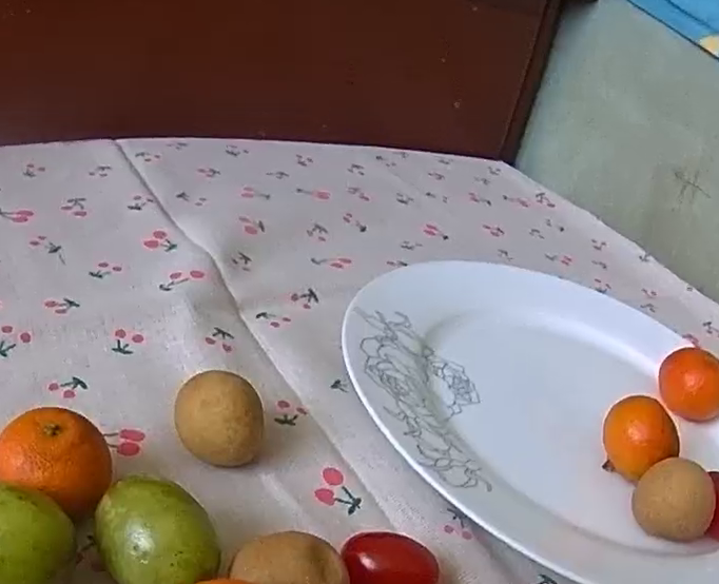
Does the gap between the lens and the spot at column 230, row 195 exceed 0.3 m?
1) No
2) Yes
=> 2)
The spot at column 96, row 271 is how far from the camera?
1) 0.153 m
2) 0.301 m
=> 2)
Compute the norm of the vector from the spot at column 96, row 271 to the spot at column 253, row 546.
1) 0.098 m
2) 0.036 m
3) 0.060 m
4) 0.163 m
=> 4)
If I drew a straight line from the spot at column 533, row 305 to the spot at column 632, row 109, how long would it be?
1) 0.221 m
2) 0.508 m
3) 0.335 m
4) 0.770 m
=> 1)
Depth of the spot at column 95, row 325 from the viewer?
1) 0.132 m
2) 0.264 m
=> 2)
